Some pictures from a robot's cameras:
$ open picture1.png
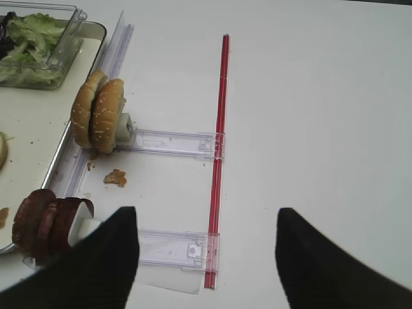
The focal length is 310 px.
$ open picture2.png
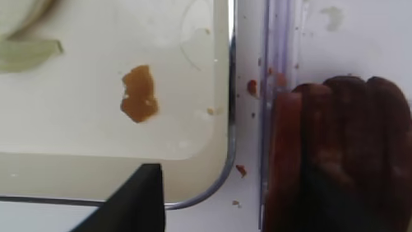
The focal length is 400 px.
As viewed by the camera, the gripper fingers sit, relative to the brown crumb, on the right.
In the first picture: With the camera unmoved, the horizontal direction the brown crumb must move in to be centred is right.
